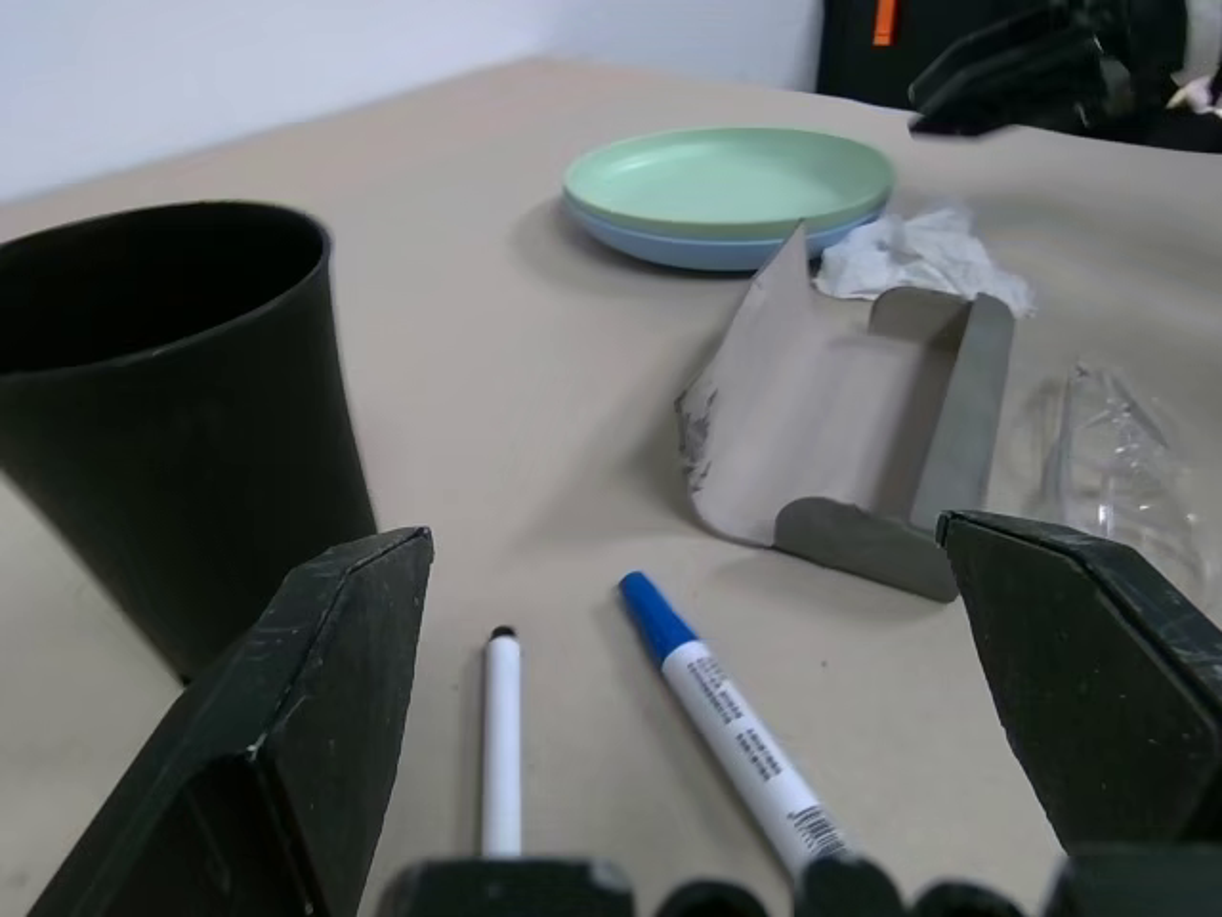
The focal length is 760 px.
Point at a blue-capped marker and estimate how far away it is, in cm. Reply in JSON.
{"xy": [766, 778], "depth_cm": 16.4}
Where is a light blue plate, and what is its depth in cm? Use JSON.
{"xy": [676, 253], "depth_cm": 35.6}
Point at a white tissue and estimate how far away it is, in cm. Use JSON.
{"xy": [930, 249], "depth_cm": 35.7}
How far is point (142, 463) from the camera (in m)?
0.13
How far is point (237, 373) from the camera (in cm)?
13.5
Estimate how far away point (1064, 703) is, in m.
0.08
